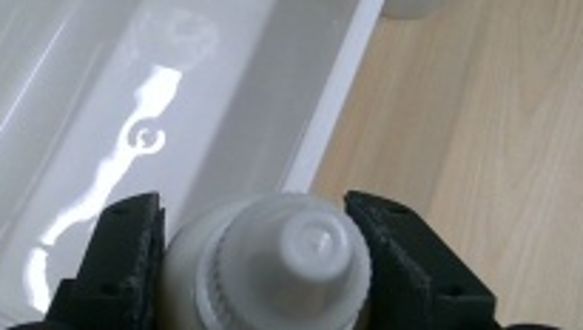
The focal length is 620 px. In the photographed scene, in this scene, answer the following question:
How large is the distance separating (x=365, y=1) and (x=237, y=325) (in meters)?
0.150

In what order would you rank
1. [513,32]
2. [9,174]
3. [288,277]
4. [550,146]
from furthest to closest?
[513,32] → [550,146] → [9,174] → [288,277]

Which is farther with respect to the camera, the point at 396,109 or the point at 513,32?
the point at 513,32

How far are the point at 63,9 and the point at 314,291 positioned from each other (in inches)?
12.53

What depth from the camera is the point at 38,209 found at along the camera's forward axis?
301 millimetres

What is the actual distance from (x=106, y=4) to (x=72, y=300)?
1.024 feet

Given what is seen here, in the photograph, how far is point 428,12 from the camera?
37.1cm

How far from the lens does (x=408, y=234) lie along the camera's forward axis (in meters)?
0.093

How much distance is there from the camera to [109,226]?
92 millimetres

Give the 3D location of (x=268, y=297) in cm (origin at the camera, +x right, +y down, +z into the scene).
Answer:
(-0.3, 1.7, 7.8)

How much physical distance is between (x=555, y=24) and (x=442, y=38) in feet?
0.210

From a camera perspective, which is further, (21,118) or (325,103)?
(21,118)

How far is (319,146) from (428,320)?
4.42 inches

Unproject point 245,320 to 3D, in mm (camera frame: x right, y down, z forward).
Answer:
(-6, 20, 80)

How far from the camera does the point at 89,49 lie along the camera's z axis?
340 millimetres

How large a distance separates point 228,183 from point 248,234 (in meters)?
0.239

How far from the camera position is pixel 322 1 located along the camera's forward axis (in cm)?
35.3

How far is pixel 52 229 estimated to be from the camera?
29.8cm

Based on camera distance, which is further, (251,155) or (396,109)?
(396,109)

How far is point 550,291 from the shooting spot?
312mm

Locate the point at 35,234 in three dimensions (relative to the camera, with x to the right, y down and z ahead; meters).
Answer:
(-0.130, 0.035, 0.296)

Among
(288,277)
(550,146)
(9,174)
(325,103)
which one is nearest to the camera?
(288,277)

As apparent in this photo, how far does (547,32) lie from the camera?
37.2 cm
